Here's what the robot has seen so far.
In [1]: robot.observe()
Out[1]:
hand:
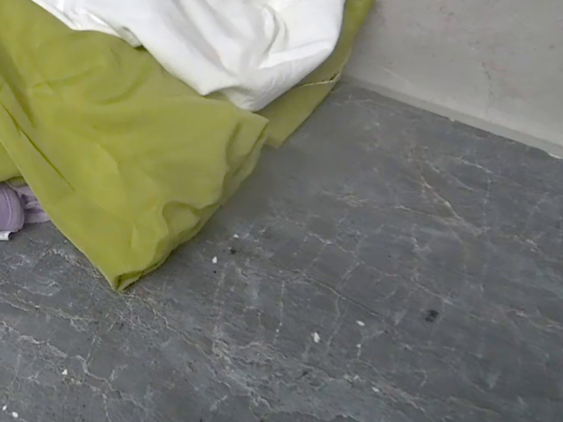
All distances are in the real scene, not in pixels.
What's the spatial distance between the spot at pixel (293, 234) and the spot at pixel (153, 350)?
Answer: A string stretched from the spot at pixel (293, 234) to the spot at pixel (153, 350) would measure 12.1 cm.
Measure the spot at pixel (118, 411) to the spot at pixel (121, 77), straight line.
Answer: A string stretched from the spot at pixel (118, 411) to the spot at pixel (121, 77) would measure 19.3 cm.
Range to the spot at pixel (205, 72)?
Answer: The spot at pixel (205, 72) lies at roughly 33.3 cm from the camera.
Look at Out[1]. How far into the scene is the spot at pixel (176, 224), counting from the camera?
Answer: The spot at pixel (176, 224) is at a depth of 30.3 cm.
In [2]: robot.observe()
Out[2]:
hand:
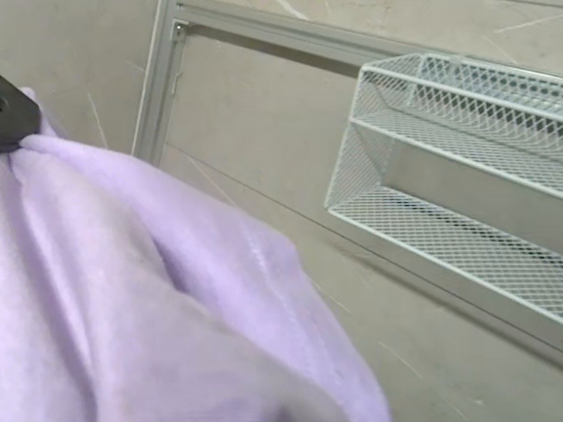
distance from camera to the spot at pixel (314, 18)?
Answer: Measured from the camera, the spot at pixel (314, 18) is 65.6 cm away.
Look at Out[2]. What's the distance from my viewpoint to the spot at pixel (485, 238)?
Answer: The photo places the spot at pixel (485, 238) at a depth of 57.1 cm.
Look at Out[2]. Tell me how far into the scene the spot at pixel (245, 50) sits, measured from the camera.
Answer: The estimated depth of the spot at pixel (245, 50) from the camera is 71.5 cm.
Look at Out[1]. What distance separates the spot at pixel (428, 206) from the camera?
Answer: The distance between the lens and the spot at pixel (428, 206) is 39.8 cm.
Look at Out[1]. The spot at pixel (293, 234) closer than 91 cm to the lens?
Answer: yes
